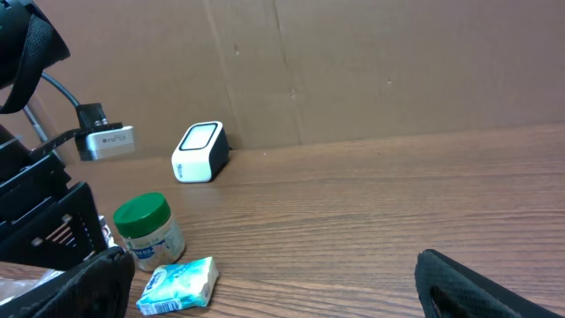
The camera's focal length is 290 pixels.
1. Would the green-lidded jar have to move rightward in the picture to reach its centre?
yes
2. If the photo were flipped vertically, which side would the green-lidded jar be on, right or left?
left
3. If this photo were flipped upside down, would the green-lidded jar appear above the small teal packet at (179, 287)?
no
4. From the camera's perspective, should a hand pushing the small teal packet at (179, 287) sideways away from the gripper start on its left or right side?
right
